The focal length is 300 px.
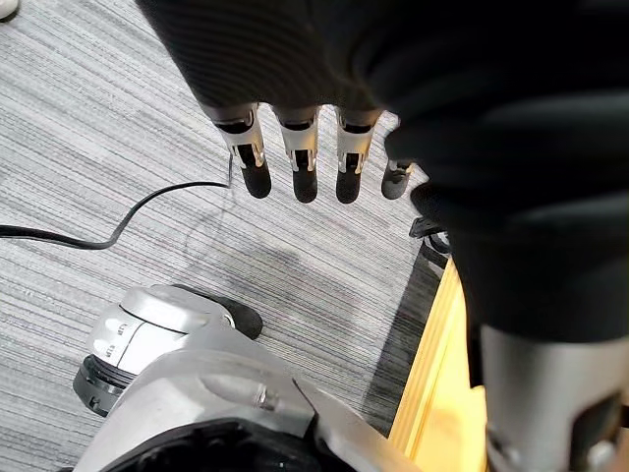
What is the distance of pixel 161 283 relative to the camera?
0.519 metres

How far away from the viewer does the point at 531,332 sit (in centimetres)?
5.5

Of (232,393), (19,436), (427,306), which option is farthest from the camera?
(427,306)

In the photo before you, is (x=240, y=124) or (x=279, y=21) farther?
(x=240, y=124)

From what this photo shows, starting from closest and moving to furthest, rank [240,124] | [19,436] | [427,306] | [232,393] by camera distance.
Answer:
[232,393] → [240,124] → [19,436] → [427,306]

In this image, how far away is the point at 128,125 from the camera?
0.527m

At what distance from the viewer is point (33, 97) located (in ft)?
1.573

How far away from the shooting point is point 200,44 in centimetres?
7.0

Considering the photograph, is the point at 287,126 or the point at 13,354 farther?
the point at 13,354

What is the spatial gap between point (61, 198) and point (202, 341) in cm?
47.9

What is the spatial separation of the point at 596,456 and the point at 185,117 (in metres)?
0.661

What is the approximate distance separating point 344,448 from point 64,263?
1.851 ft

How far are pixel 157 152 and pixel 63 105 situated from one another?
156mm

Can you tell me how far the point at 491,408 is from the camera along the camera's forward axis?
0.222ft

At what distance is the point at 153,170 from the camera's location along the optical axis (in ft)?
1.754

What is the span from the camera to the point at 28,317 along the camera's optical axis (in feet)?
1.463

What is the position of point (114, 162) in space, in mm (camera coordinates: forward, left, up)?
(513, 360, 143)

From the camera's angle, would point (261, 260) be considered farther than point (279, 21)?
Yes

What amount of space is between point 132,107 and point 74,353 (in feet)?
1.389

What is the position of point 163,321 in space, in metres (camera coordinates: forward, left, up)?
(0.237, 0.127, -0.060)

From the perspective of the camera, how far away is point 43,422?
0.436 meters

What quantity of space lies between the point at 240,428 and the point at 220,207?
1.763ft

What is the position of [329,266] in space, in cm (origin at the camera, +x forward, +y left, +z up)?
(64.3, -1.5, -4.7)
